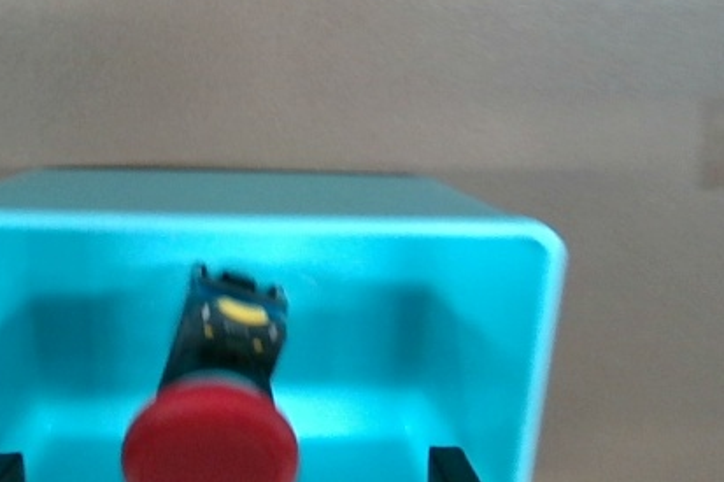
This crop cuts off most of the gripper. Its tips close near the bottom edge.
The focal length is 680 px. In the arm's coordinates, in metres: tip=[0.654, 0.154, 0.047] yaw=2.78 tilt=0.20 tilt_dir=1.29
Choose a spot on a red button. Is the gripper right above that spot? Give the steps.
Red button: pixel (212, 449)
Spot straight below the gripper: (231, 466)
Offset right in the image ≈ -0.003 m
Offset up in the image ≈ 0.018 m
Image right, in the arm's axes = (cos(yaw), sin(yaw)) = (cos(2.78), sin(2.78)) = (-0.935, 0.354)
Image up, in the arm's axes = (-sin(yaw), cos(yaw)) = (-0.354, -0.935)
Move = offset right · image right + offset up · image up = -0.003 · (-0.935, 0.354) + 0.018 · (-0.354, -0.935) = (-0.004, -0.018) m
Target = tip + move = (0.654, 0.154) + (-0.004, -0.018) = (0.650, 0.136) m
Distance to move = √((-0.004)² + (-0.018)²) = 0.018 m
Lined up (within 0.02 m)? 0.018 < 0.02, so yes
